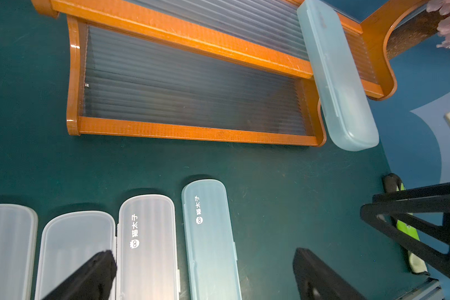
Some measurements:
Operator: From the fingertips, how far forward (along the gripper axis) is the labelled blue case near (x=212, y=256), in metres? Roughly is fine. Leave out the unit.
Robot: 0.11
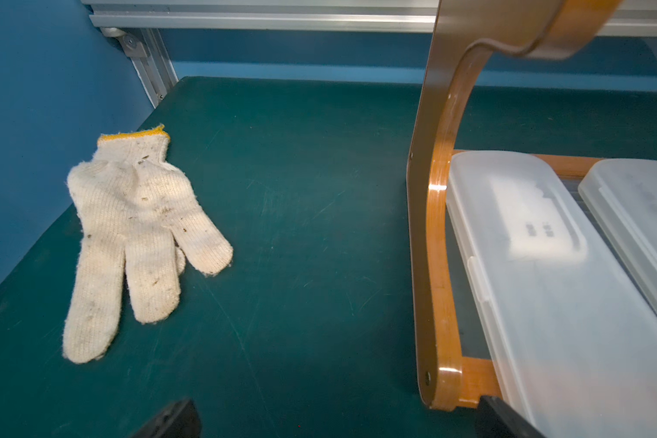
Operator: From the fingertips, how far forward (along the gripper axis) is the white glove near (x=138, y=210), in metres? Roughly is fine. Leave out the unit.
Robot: 0.14
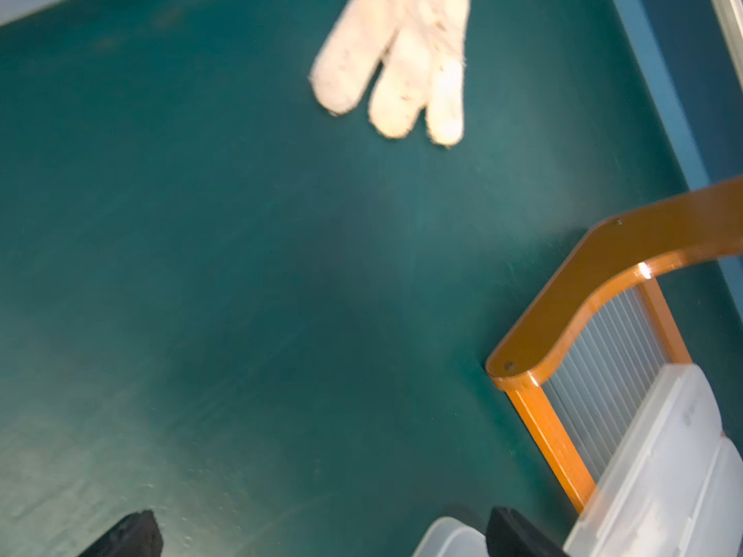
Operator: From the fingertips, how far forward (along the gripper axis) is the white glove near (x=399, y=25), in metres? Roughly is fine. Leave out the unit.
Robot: 0.20
